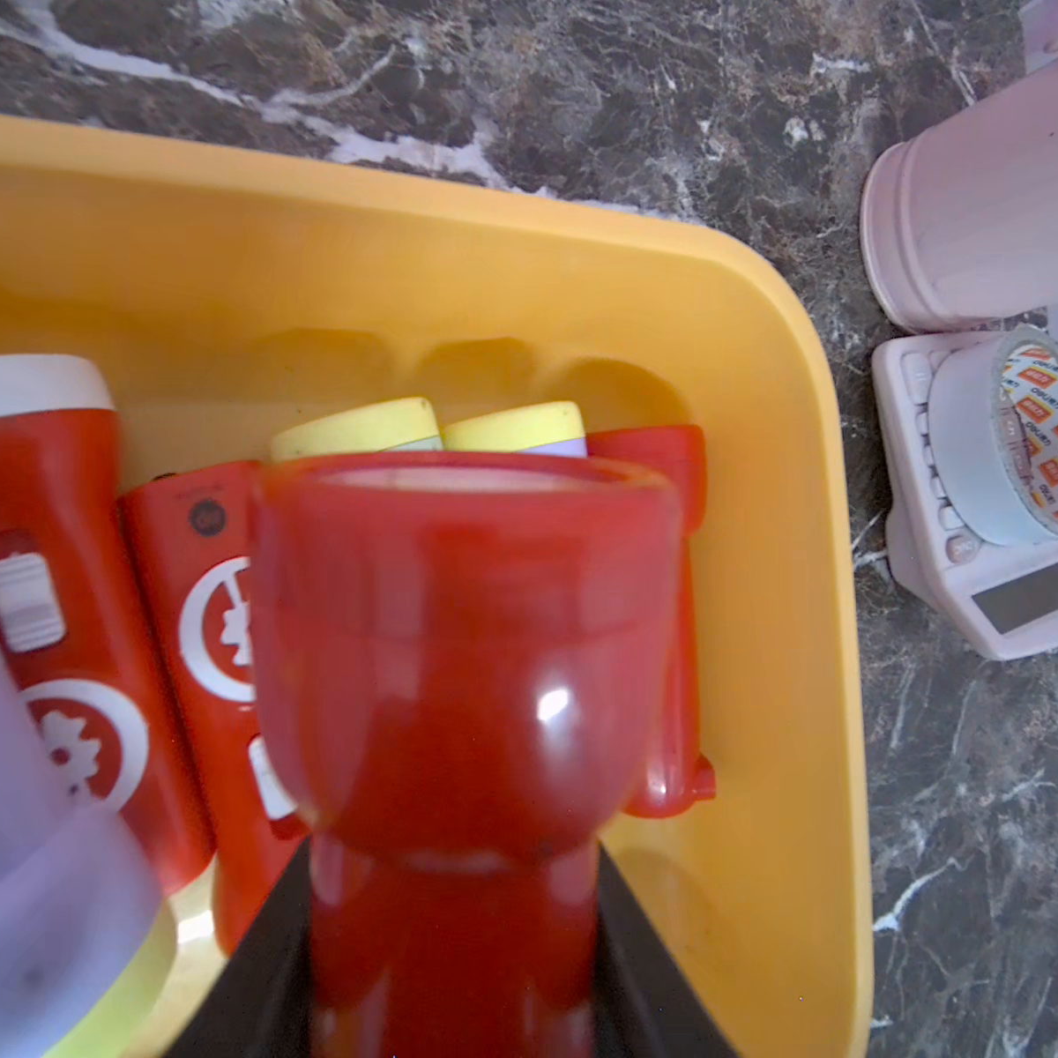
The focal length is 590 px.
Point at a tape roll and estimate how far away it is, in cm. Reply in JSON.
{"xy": [1046, 479], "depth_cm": 27.7}
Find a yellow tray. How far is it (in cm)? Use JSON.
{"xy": [271, 292], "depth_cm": 14.1}
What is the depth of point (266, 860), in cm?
13.4
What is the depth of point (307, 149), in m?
0.182
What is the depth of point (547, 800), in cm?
5.9
